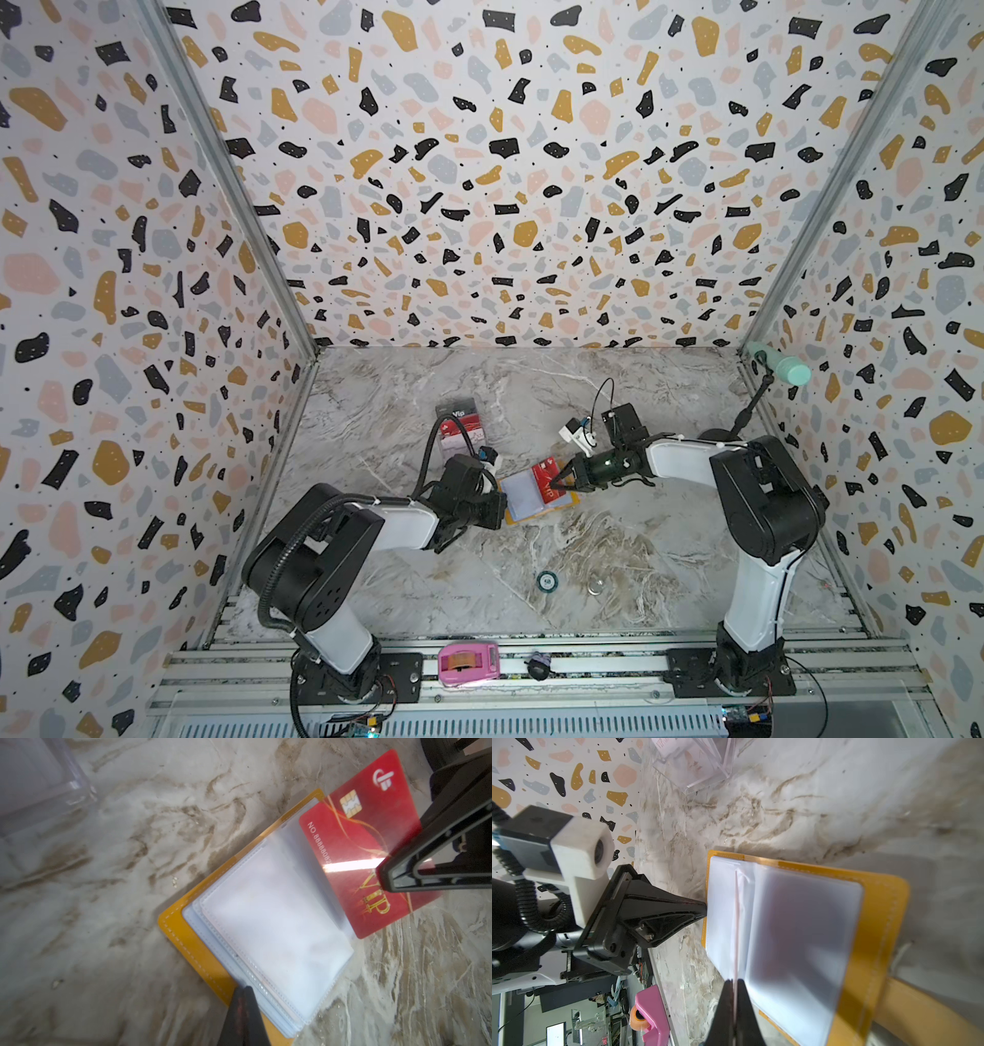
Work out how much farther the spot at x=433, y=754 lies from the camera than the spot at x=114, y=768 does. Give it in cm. 18.8 centimeters farther.
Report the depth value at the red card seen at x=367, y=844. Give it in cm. Looks like 10.0 centimeters.
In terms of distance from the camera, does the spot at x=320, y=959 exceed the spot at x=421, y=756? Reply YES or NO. NO.
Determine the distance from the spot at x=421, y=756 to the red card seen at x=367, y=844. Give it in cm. About 33.8 centimeters, straight-line.
